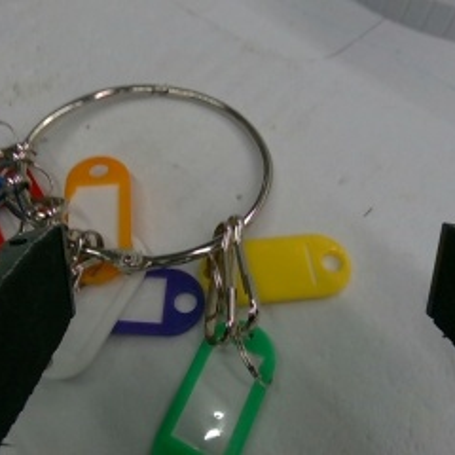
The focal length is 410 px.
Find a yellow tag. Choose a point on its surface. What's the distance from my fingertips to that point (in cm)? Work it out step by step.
Where the fingertips would meet: at (239, 251), depth ~ 11.2 cm
Yellow tag: at (300, 264), depth ~ 13.0 cm
Ahead = object depth - fingertip depth = 13.0 - 11.2 = 1.8 cm
Right of the fingertips ~ 2.1 cm
Down from the fingertips ~ 0.5 cm
Straight-line distance = sqrt(ahead**2 + right**2 + down**2) = sqrt(1.8**2 + 2.1**2 + 0.5**2) = 2.8 cm
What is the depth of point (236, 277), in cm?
12.5
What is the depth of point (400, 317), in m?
0.12
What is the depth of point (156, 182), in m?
0.15
